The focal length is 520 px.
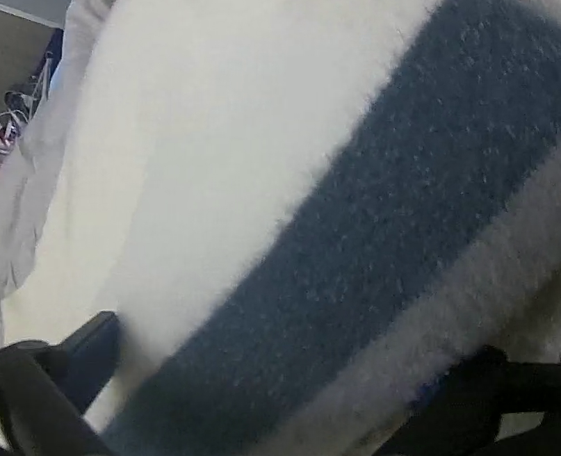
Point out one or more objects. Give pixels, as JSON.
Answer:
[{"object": "sweater", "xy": [307, 183]}]

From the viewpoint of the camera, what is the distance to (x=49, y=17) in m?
1.29

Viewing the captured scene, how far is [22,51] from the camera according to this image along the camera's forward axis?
1317mm

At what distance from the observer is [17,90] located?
4.312 feet

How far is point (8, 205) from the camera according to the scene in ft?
2.39
